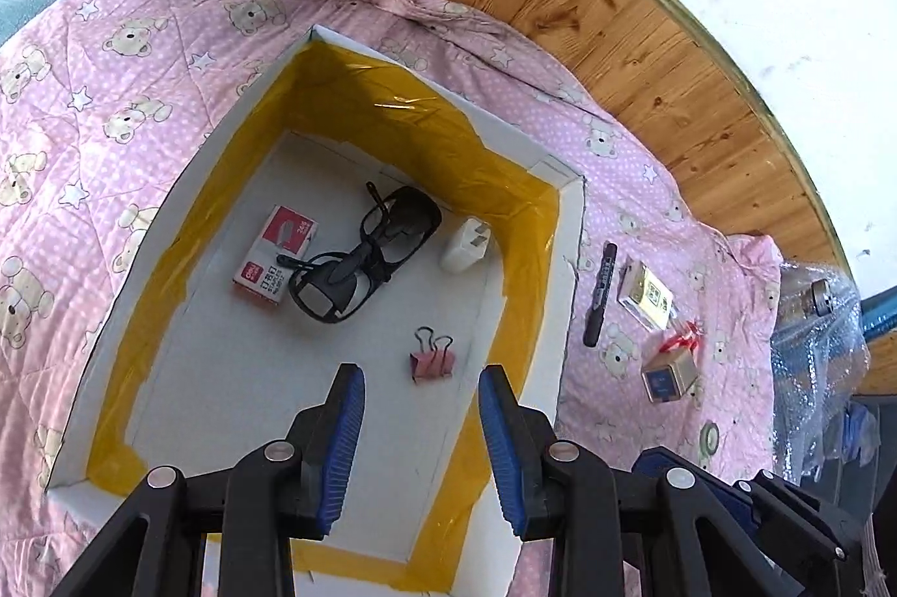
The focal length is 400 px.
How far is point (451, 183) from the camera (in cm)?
33.3
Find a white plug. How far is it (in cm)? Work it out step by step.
Position in the image: (464, 245)
Edges: (454, 273), (480, 220)
Apparent size = sqrt((480 - 454)^2 + (273 - 220)^2) = 59 px
Actual size ≈ 5.0 cm
Depth = focal length * actual size / apparent size = 400 * 5.0 / 59 = 33.9 cm
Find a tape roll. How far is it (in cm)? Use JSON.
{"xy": [708, 437], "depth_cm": 42.2}
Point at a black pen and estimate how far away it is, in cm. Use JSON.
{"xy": [599, 294], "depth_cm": 40.1}
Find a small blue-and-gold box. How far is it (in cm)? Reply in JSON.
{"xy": [669, 376], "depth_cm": 37.2}
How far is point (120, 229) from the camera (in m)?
0.240
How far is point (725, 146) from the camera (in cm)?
43.3
